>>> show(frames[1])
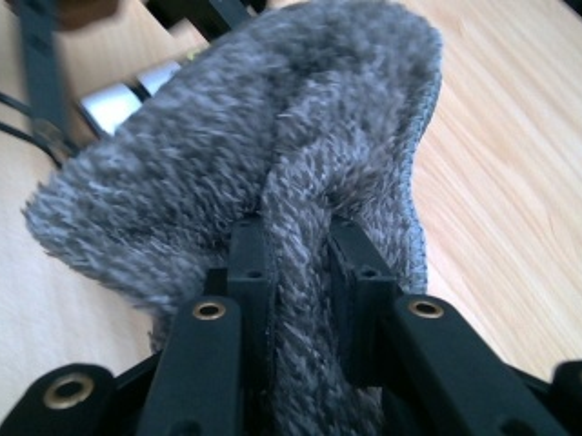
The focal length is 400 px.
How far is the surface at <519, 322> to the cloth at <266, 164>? 7.9 inches or so.
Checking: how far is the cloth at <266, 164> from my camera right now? It's about 3.8 inches away.
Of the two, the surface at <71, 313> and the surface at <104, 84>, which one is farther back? The surface at <104, 84>, I'd say.
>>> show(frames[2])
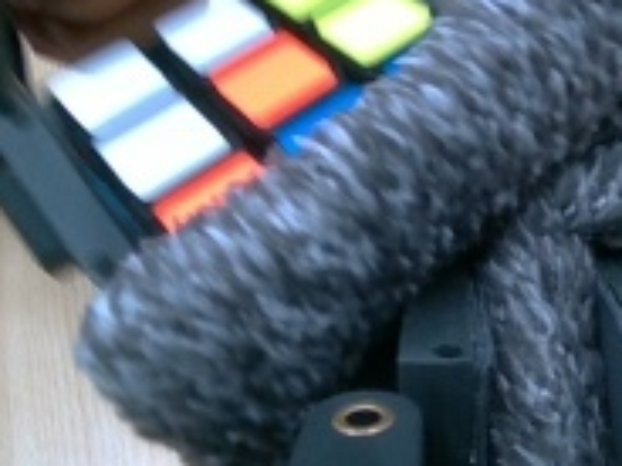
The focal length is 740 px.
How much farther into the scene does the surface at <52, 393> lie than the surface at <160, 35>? The gap is 4.5 inches.
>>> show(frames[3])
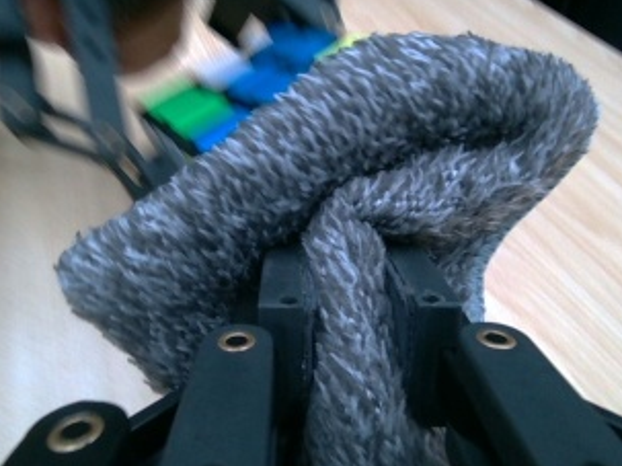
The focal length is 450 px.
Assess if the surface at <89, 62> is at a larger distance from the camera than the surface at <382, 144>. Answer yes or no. Yes
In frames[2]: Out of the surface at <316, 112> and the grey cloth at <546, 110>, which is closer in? The nearer one is the grey cloth at <546, 110>.
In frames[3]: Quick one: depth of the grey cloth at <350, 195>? Somewhere near 3.4 inches.
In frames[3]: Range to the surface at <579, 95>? About 3.4 inches.
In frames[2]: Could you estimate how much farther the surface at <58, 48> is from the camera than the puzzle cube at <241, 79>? The gap is 3.0 inches.
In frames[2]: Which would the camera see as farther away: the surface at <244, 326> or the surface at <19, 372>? The surface at <19, 372> is deeper.
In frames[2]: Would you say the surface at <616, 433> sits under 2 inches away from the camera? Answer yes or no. No
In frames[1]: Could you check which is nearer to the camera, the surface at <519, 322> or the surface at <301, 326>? The surface at <301, 326> sits closer.
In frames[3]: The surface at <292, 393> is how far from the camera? The surface at <292, 393> sits about 2.8 inches away.
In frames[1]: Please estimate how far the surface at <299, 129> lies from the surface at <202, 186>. That's roughly 1.0 inches.
